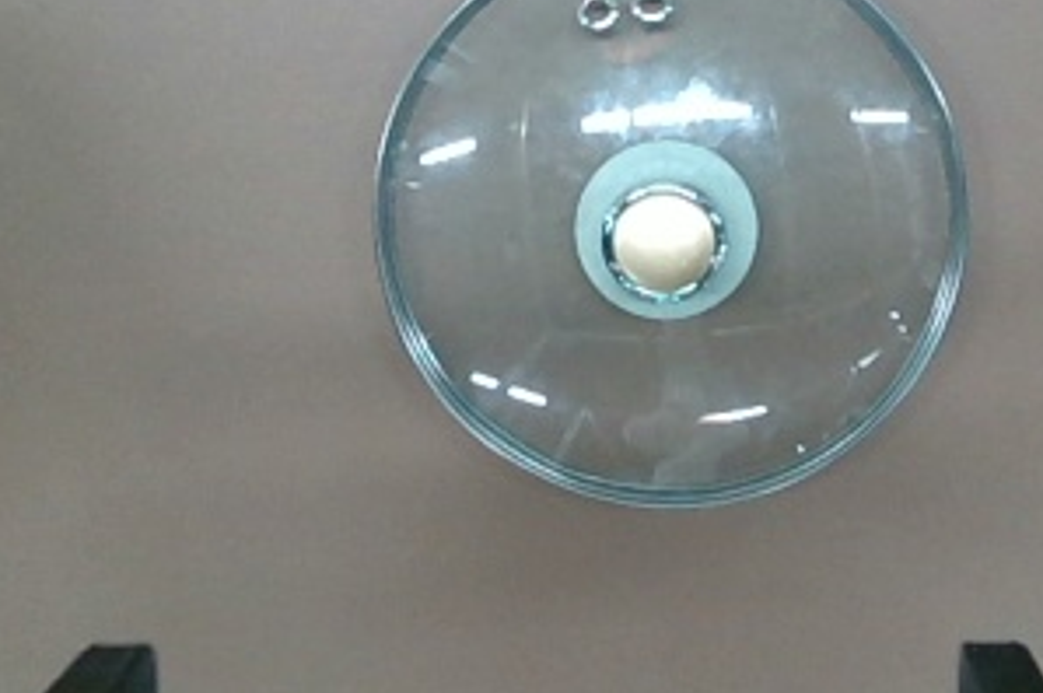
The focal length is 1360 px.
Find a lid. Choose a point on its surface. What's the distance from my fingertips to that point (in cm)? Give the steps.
Where the fingertips would meet: pixel (563, 675), depth ≈ 16.4 cm
Lid: pixel (673, 166), depth ≈ 51.6 cm
Forward = object depth − fingertip depth = 51.6 − 16.4 = 35.2 cm
Right of the fingertips ≈ 2.0 cm
Down from the fingertips ≈ -6.1 cm
Distance = √(forward² + right² + down²) = √(35.2² + 2.0² + (-6.1)²) = 35.8 cm
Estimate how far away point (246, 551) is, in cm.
57.2
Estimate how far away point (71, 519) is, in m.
0.572
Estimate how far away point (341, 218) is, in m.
0.554
